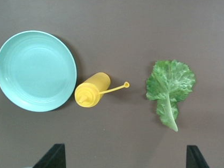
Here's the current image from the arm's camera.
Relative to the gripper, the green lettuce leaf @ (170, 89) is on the right.
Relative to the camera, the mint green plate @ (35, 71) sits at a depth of 52 cm.
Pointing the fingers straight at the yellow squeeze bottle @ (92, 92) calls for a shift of 8 cm to the left and 0 cm up.
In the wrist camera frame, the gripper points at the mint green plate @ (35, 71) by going up.
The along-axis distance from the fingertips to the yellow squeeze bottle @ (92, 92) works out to 22 cm.
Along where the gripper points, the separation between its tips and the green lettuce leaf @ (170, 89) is 34 cm.
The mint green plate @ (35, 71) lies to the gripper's left.
